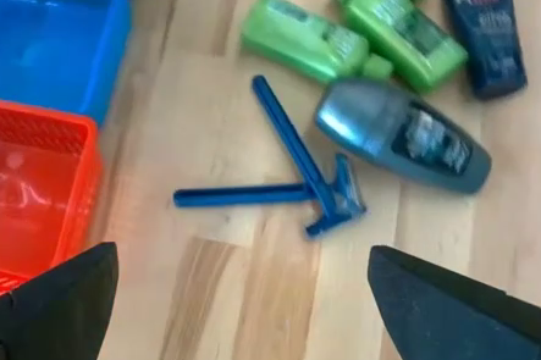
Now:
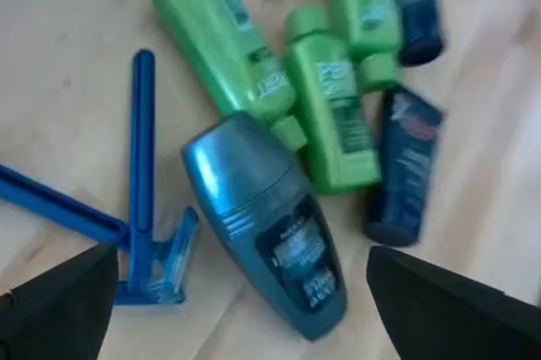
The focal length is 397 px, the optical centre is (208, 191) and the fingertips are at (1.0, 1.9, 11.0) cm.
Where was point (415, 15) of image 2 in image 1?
out of view
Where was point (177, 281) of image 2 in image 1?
[355, 198]
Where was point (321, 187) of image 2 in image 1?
[421, 88]
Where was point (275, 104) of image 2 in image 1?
[356, 56]
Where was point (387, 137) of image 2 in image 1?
[459, 17]
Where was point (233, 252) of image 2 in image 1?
[381, 164]
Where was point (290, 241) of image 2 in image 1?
[414, 136]
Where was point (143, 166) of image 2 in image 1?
[295, 143]
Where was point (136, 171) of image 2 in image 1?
[292, 149]
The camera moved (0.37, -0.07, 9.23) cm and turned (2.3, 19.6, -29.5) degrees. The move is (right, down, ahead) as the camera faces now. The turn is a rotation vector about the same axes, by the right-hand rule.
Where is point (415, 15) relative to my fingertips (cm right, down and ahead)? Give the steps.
Match in image 1: out of view, so can't triangulate
Estimated depth: about 23.1 cm
Right of the camera: about 12.2 cm
Down from the camera: about -10.4 cm
From the fingertips = (right, down, depth) - fingertips = (12.2, -10.4, 23.1) - (1.0, 1.9, 11.0) = (11.2, -12.3, 12.1) cm
Is that point where the fingertips would close? no
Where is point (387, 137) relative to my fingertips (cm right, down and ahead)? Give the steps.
Match in image 1: (459, 17)
Lens distortion: small
With the camera's turn undone = (459, 17) rotated by (-2.3, -19.6, 29.5) degrees = (339, 151)
Shift in x = 339 - 387 = -48 px
Pixels from centre = 339 - 208 = 131 px
Depth = (focal length * move right - pixels from centre * move ahead) / shift = (397 * 0.37 - 131 * 9.23) / (-48) = (146.89 - 1209.13) / (-48) = -1062.24 / (-48) = 22.1 cm
Right of the camera = (x - centre x) * depth / focal length = (387 - 208) * 22.1 / 397 = 10.0 cm
Down from the camera = (y - centre y) * depth / focal length = (137 - 191) * 22.1 / 397 = -3.0 cm
From the fingertips = (right, down, depth) - fingertips = (10.0, -3.0, 22.1) - (1.0, 1.9, 11.0) = (9.0, -4.9, 11.1) cm
Is that point where the fingertips would close? no
